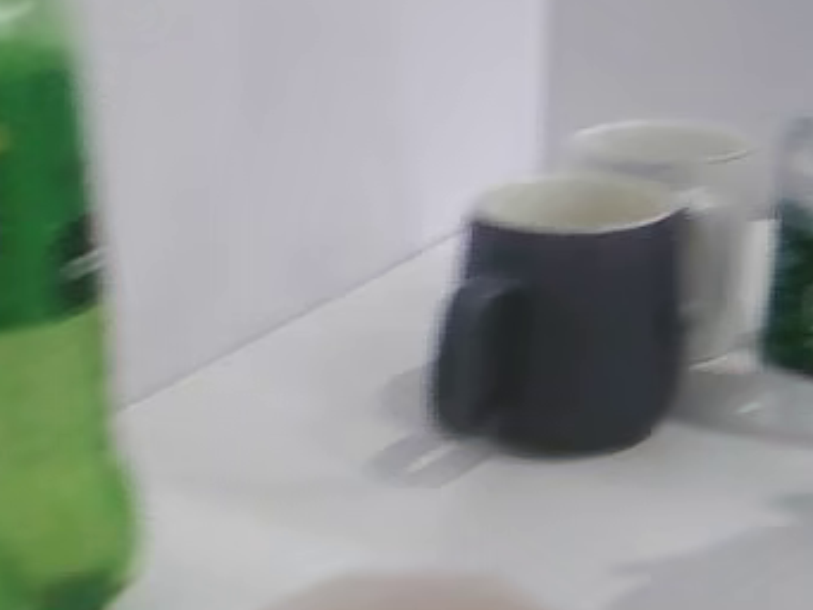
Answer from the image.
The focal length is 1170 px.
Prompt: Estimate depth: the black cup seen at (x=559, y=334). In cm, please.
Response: roughly 41.0 centimetres

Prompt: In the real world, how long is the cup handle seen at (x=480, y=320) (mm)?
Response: roughly 53 millimetres

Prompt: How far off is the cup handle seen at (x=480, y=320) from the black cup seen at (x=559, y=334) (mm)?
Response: roughly 33 millimetres

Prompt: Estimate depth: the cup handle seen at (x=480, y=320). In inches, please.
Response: roughly 15.4 inches

